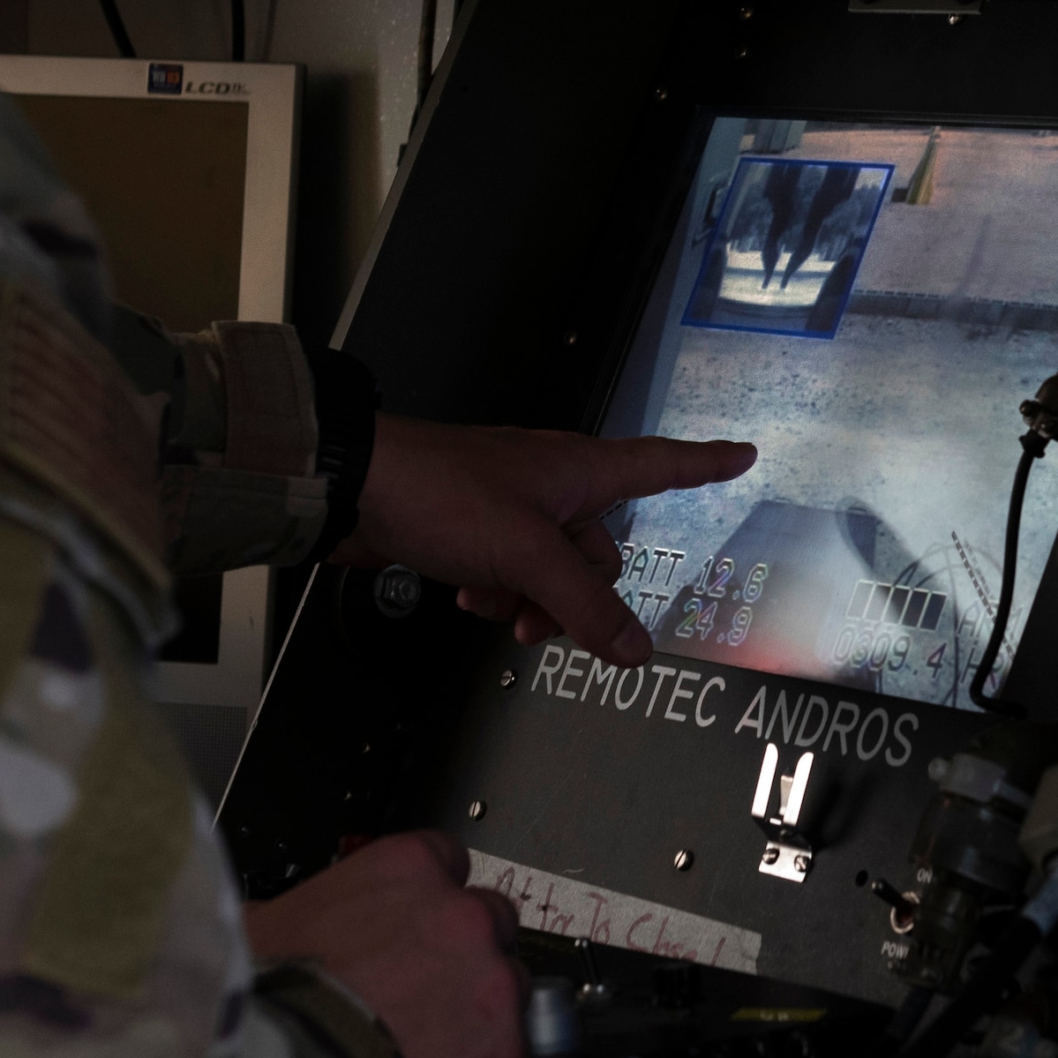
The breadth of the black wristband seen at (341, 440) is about 0.8 inches.
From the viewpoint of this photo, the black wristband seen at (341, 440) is 36.0 inches away.
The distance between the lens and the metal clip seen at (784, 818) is 37.9 inches.
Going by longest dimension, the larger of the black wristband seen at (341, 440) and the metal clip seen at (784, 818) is the black wristband.
